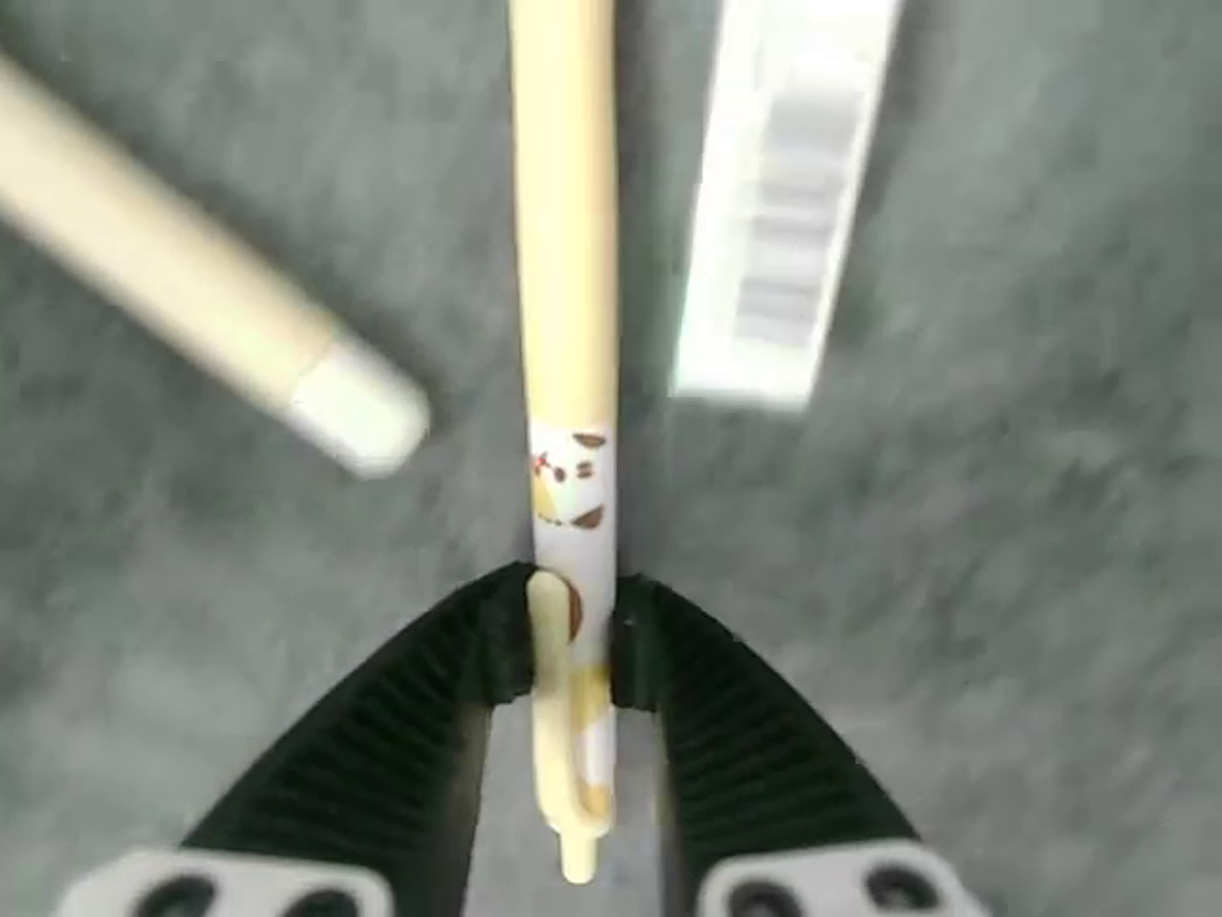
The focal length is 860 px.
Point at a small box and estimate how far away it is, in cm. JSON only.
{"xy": [793, 193], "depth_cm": 8.7}
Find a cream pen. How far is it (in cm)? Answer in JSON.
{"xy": [569, 268], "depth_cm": 9.2}
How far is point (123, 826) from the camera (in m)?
0.145
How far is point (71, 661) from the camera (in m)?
0.130
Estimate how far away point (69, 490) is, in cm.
11.7
